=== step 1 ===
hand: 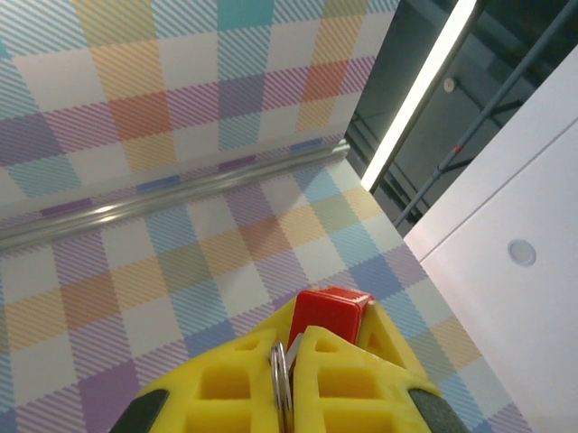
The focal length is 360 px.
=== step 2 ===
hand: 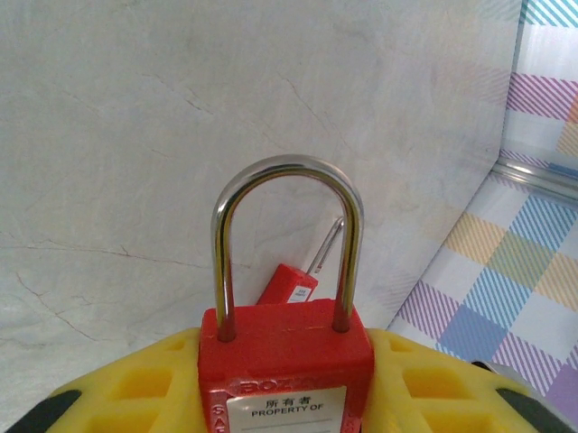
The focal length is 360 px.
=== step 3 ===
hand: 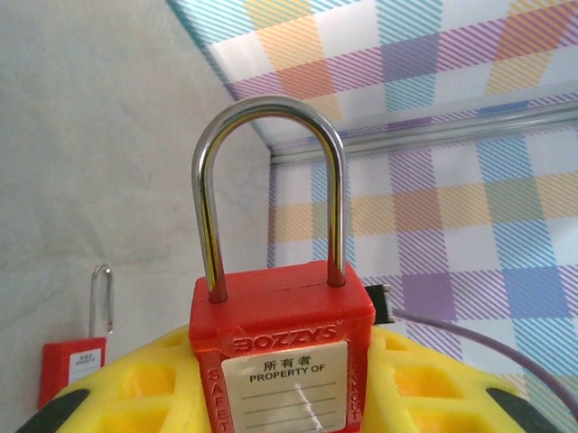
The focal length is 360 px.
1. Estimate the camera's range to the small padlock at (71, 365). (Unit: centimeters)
24.5 cm from the camera.
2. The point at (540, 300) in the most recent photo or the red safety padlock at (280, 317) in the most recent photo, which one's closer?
That's the red safety padlock at (280, 317) in the most recent photo.
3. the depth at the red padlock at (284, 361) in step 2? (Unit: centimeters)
Its depth is about 7.5 cm.
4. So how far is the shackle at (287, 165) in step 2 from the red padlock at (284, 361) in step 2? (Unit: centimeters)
I'd say 4.1 cm.
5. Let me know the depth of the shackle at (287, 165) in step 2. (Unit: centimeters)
Looks like 7.0 cm.
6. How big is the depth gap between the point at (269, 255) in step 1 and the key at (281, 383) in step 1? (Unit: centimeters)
Depth difference is 67.3 cm.
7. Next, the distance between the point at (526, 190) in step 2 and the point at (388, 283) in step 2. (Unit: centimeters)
41.6 cm
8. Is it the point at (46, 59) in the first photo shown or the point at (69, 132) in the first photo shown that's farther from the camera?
The point at (69, 132) in the first photo shown is further.
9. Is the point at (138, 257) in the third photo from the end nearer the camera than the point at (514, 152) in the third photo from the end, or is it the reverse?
Closer: the point at (138, 257) in the third photo from the end
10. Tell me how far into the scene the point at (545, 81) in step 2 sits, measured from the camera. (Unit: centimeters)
Close to 52.1 cm.
